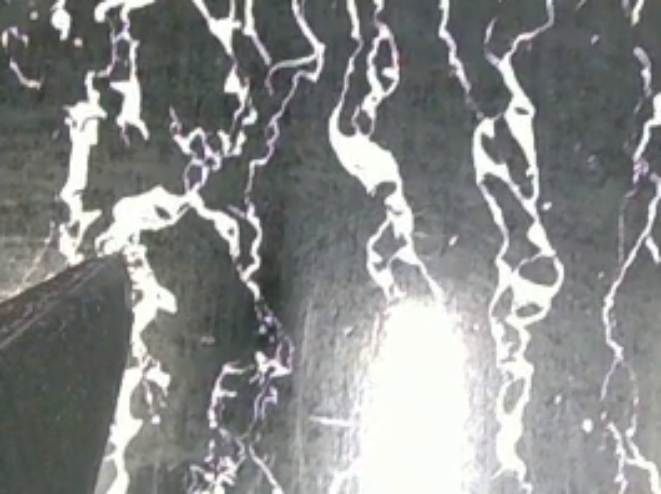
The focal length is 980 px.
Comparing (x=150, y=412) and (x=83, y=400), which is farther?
(x=150, y=412)

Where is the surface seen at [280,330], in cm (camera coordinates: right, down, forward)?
(-1.7, 2.9, 35.2)

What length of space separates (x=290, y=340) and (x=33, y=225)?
0.316 ft

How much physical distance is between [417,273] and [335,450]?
0.069m

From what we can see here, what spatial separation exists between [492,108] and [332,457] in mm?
141

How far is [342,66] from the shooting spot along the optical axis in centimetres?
36.1

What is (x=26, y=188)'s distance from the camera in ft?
1.132

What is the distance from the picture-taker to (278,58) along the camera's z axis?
358mm

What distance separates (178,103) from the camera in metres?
0.353

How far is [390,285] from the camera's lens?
357 millimetres

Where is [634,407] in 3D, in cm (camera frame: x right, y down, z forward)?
(11.6, 6.1, 36.5)

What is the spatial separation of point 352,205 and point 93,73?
103 millimetres

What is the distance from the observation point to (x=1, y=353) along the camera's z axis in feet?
0.350

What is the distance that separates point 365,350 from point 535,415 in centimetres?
6.8

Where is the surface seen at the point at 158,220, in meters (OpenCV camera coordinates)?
(-0.060, -0.010, 0.349)

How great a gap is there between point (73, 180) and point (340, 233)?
0.095 metres

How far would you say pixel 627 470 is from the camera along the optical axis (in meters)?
0.364

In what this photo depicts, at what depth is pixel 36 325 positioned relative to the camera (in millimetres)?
115

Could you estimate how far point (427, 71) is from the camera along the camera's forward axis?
365 mm

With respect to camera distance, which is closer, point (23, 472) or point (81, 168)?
point (23, 472)

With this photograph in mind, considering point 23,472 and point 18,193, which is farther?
point 18,193
